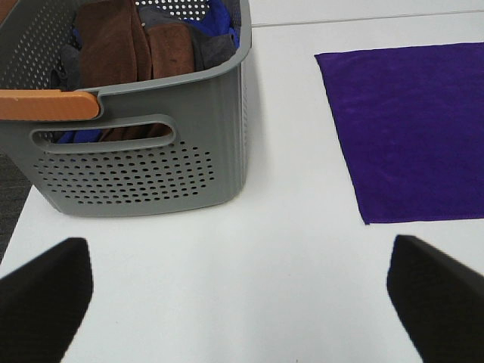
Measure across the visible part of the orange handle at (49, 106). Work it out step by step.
Real size ≈ 2.6 cm
Edges: (49, 89), (49, 121)
Size in the image = 121 - 89 = 32 px
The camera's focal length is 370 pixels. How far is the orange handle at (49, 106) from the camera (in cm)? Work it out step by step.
Distance from the camera = focal length × real size / size in the image = 370 × 2.6 / 32 = 30.1 cm
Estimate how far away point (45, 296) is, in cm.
9.4
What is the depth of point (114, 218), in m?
0.439
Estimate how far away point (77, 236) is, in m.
0.427
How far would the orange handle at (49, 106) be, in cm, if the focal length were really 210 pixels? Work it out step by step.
Distance from the camera = focal length × real size / size in the image = 210 × 2.6 / 32 = 17.1 cm
